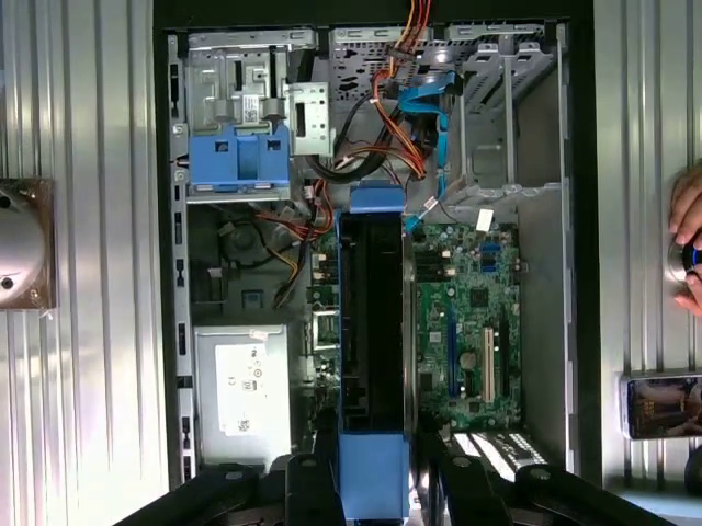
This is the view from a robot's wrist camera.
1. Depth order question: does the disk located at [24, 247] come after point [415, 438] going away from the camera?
Yep
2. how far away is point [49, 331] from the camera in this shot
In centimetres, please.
52.4 cm
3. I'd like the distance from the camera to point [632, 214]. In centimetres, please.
52.5 cm
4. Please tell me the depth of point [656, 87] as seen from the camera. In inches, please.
20.6 in
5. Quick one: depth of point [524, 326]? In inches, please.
19.5 in
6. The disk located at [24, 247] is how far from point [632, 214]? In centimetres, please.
71.9 cm
